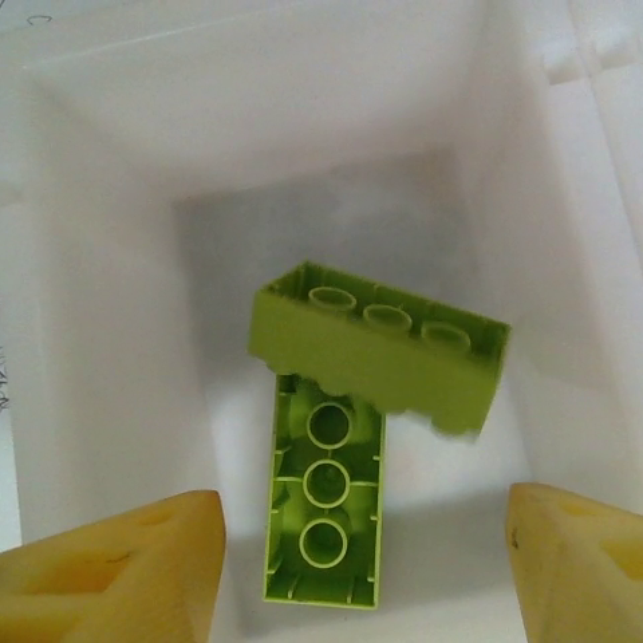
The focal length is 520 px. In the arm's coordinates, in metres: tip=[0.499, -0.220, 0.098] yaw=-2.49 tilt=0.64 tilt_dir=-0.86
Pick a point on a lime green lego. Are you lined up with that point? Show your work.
Lime green lego: pixel (322, 556)
Going straight down, the gripper lands at: (372, 480)
Error right in the picture ~ -0.014 m
Error up in the picture ~ -0.020 m
Picture right, in the arm's axes = (cos(yaw), sin(yaw)) = (cos(-2.49), sin(-2.49)) = (-0.795, -0.606)
Picture up, in the arm's axes = (-sin(yaw), cos(yaw)) = (0.606, -0.795)
Move = error right * picture right + error up * picture up = -0.014 * (-0.795, -0.606) + (-0.020) * (0.606, -0.795) = (-0.001, 0.024) m
New position = tip + move = (0.499, -0.220) + (-0.001, 0.024) = (0.498, -0.196) m
Length of the move = sqrt((-0.001)**2 + 0.024**2) = 0.024 m
Lined up (within 0.02 m)? 0.024 >= 0.02, so no
